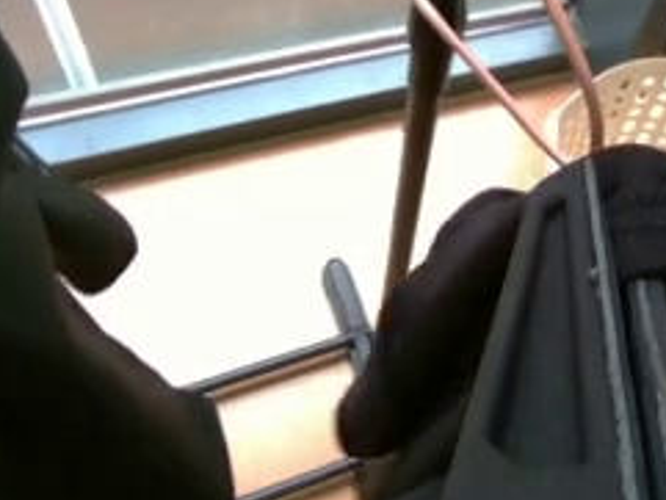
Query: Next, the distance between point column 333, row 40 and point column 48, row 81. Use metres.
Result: 0.41 metres
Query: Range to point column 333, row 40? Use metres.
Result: It's about 1.45 metres away.
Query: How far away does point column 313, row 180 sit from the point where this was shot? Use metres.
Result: Looks like 1.42 metres.
